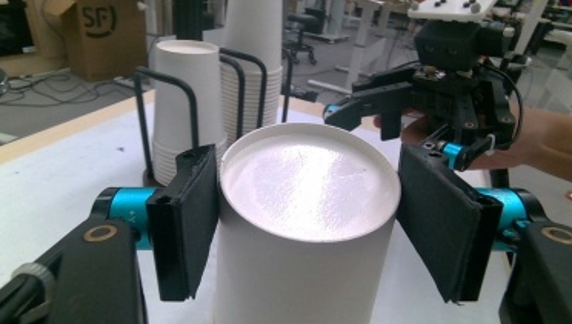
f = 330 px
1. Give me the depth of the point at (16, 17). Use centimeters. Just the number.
216.0
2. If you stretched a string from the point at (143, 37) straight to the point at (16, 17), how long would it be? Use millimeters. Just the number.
786
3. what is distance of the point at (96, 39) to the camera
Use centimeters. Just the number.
224.1
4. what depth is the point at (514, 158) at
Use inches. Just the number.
11.6
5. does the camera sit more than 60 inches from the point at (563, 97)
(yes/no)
Yes
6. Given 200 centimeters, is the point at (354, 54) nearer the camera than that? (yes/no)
No
